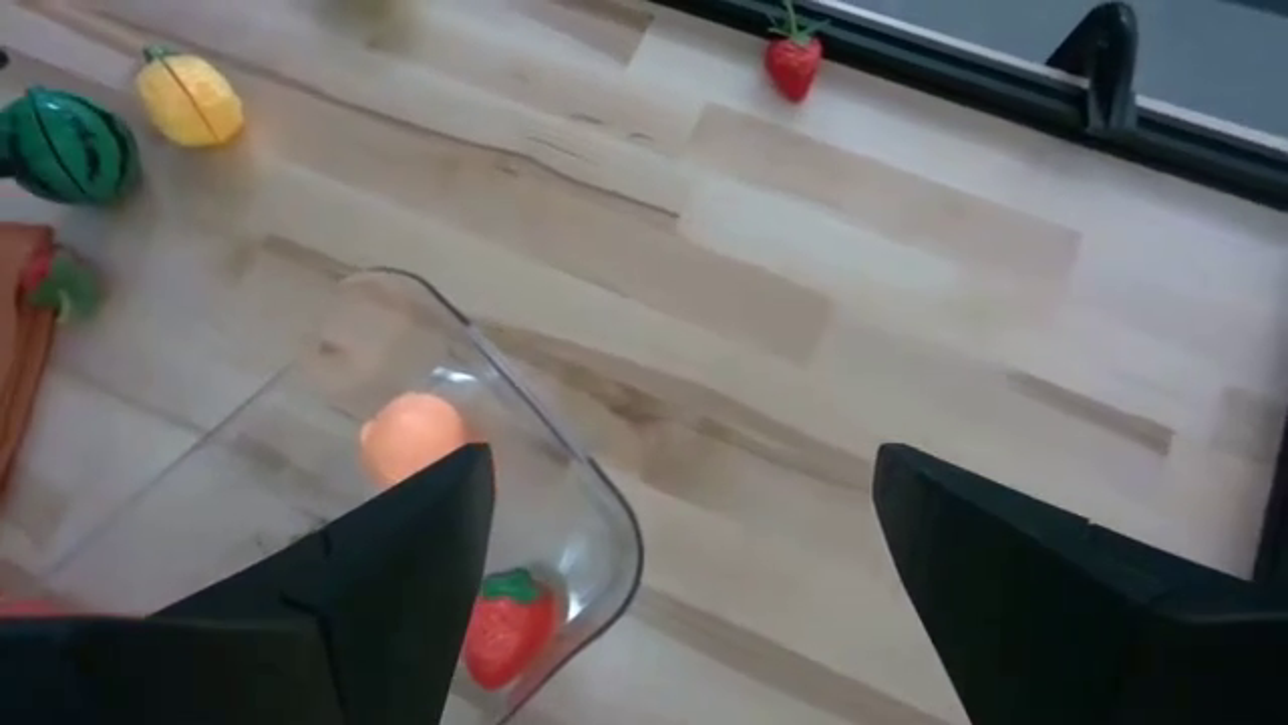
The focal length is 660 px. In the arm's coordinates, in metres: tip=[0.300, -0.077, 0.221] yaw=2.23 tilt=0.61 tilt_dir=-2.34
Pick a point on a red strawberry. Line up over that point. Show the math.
Red strawberry: at (516, 607)
Spot straight below the gripper: (709, 510)
Error right in the image: about -0.086 m
Error up in the image: about -0.044 m
Image right, in the arm's axes = (cos(yaw), sin(yaw)) = (cos(2.23), sin(2.23)) = (-0.612, 0.790)
Image up, in the arm's axes = (-sin(yaw), cos(yaw)) = (-0.790, -0.612)
Move = error right * image right + error up * image up = -0.086 * (-0.612, 0.790) + (-0.044) * (-0.790, -0.612) = (0.087, -0.041) m
New position = tip + move = (0.300, -0.077) + (0.087, -0.041) = (0.387, -0.118) m
Distance to move = sqrt(0.087^2 + (-0.041)^2) = 0.096 m
Lined up to begin with (within 0.02 m)? 0.096 >= 0.02, so no
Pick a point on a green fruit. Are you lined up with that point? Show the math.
Green fruit: at (69, 158)
Spot straight below the gripper: (709, 510)
Error right in the image: about -0.341 m
Error up in the image: about 0.183 m
Image right, in the arm's axes = (cos(yaw), sin(yaw)) = (cos(2.23), sin(2.23)) = (-0.612, 0.790)
Image up, in the arm's axes = (-sin(yaw), cos(yaw)) = (-0.790, -0.612)
Move = error right * image right + error up * image up = -0.341 * (-0.612, 0.790) + 0.183 * (-0.790, -0.612) = (0.064, -0.381) m
New position = tip + move = (0.300, -0.077) + (0.064, -0.381) = (0.364, -0.458) m
Distance to move = sqrt(0.064^2 + (-0.381)^2) = 0.386 m
Lined up (within 0.02 m)? 0.386 >= 0.02, so no
